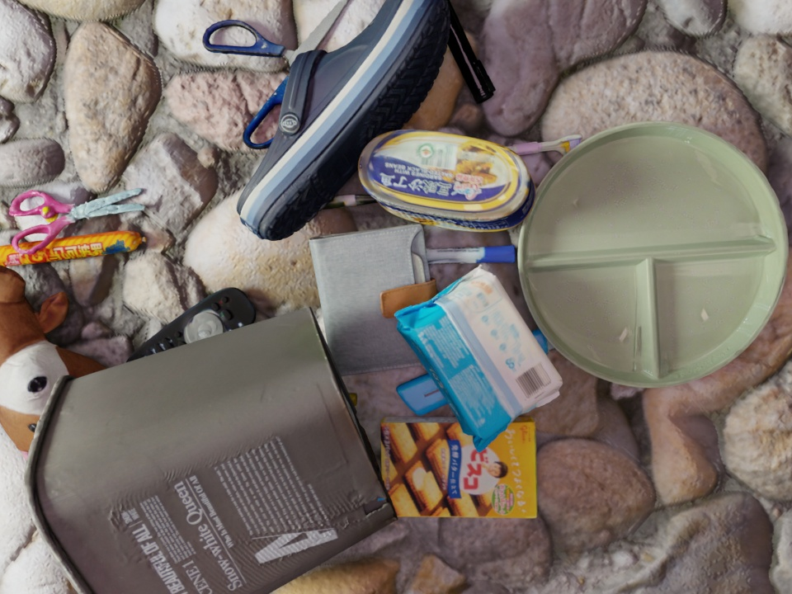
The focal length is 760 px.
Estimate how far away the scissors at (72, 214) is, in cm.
71.4
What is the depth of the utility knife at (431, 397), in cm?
68.7
